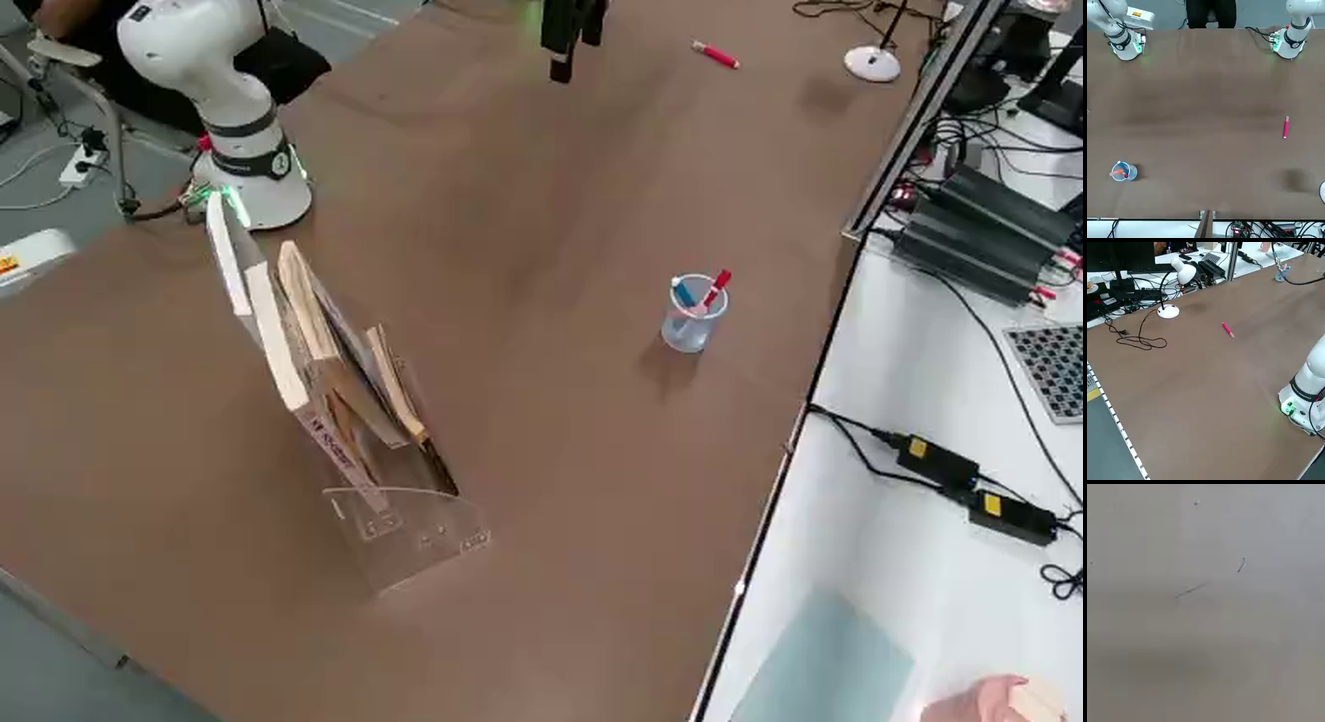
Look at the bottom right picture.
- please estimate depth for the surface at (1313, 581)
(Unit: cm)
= 58.8
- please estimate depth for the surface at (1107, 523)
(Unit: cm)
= 59.6
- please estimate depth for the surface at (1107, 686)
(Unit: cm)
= 62.2
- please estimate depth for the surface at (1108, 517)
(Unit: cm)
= 59.5
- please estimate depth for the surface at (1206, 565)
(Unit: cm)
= 59.4
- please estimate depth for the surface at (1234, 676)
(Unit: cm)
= 61.0
